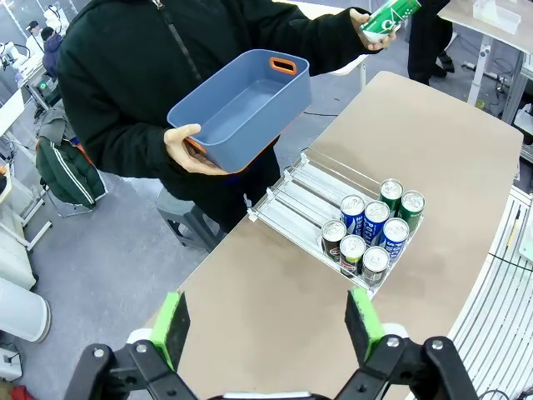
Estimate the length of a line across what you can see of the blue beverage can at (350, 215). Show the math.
Actual size ≈ 4.3 cm
Edge pixels: (342, 215), (363, 215)
Size in the image = 363 − 342 = 21 px
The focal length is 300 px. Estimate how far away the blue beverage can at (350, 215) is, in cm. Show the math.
Distance = focal length × actual size / size in the image = 300 × 4.3 / 21 = 61.4 cm
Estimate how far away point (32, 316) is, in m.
1.533
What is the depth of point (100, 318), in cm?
167.1
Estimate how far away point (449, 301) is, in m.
0.568
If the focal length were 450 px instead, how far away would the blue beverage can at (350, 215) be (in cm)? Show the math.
Distance = focal length × actual size / size in the image = 450 × 4.3 / 21 = 92.1 cm
